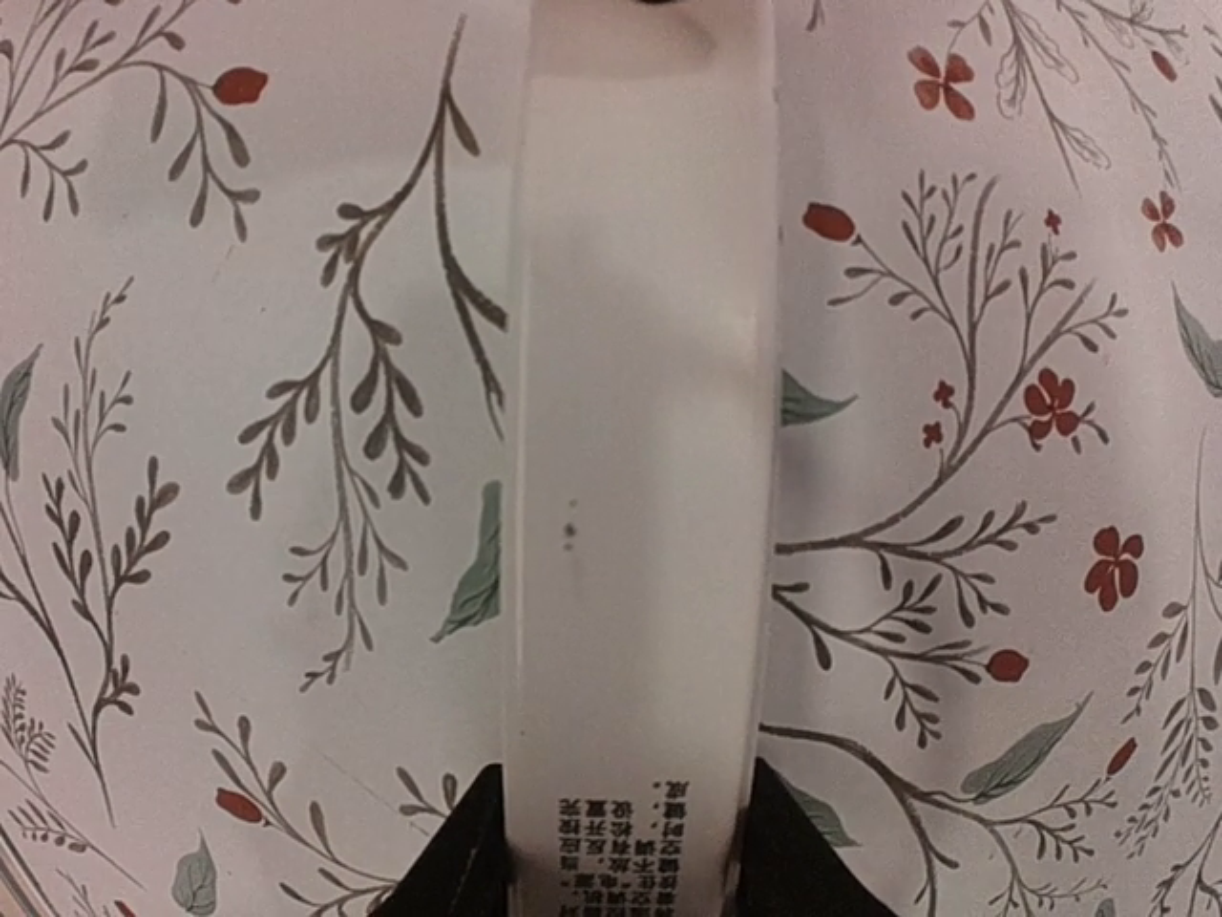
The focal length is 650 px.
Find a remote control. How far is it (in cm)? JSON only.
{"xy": [640, 383], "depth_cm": 6.6}
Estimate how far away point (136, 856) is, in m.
0.103
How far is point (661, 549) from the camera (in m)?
0.068
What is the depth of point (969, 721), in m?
0.100
